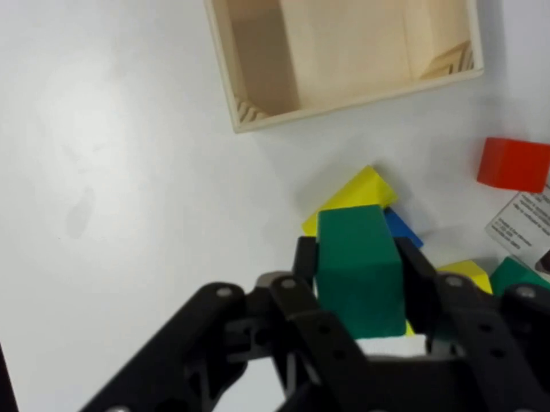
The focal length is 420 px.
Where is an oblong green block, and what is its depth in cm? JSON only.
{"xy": [360, 286], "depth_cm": 14.6}
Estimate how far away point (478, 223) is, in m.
0.29
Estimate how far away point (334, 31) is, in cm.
26.6
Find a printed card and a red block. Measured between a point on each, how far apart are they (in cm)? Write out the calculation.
Printed card: pixel (544, 220), depth: about 28.3 cm
Red block: pixel (524, 165), depth: about 25.0 cm
Difference in the image plane: about 4.7 cm
Depth difference = 28.3 - 25.0 = 3.3 cm
Straight-line distance = sqrt(difference in the image plane^2 + depth difference^2) = sqrt(4.7^2 + 3.3^2) = 5.7 cm
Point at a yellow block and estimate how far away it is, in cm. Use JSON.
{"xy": [352, 197], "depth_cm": 26.5}
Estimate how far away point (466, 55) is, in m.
0.21
